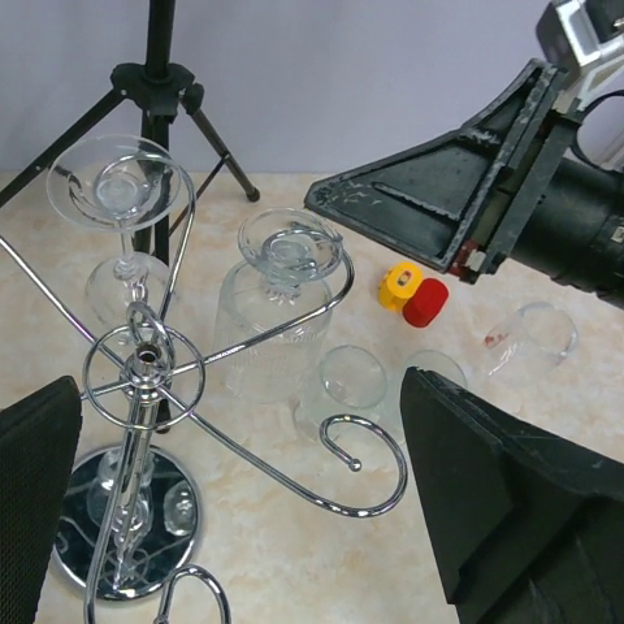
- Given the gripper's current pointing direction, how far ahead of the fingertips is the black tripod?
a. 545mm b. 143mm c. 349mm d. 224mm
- c
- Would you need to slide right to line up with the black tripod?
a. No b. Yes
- a
